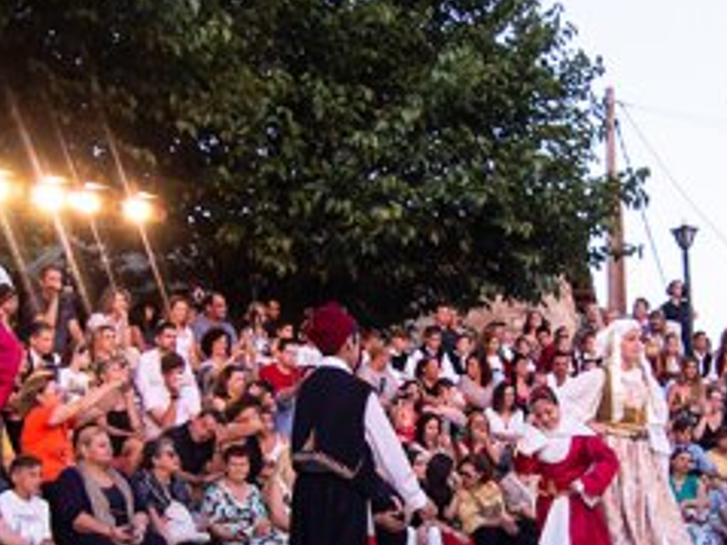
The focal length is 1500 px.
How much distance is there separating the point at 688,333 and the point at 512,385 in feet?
20.1

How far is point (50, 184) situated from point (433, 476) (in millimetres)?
5695

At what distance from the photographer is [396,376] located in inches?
602

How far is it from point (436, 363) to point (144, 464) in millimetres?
4584

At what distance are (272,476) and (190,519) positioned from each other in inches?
36.9

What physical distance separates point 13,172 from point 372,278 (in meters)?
6.43

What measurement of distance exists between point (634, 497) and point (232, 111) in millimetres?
10044

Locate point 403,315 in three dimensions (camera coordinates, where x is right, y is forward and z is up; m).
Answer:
(0.62, 22.95, -0.66)

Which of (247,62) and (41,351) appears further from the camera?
(247,62)

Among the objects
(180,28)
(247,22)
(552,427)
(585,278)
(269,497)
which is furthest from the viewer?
(585,278)

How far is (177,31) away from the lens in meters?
15.9

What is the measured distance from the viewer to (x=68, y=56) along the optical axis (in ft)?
54.3

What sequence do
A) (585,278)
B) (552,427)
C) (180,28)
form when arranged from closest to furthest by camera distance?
(552,427), (180,28), (585,278)

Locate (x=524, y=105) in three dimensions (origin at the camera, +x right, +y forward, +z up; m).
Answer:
(2.54, 23.59, 2.60)

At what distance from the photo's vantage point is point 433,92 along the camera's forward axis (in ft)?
72.4

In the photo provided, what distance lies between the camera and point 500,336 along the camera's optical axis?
17.3 metres

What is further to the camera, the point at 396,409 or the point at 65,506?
the point at 396,409

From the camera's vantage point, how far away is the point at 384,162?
2149 cm

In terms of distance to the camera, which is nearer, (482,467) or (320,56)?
(482,467)

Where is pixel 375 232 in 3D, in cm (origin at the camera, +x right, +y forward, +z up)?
(19, 2066, 53)

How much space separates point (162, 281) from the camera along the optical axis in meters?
21.8

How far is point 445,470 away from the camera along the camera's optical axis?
45.2 feet

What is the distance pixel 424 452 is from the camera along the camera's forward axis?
1380 centimetres
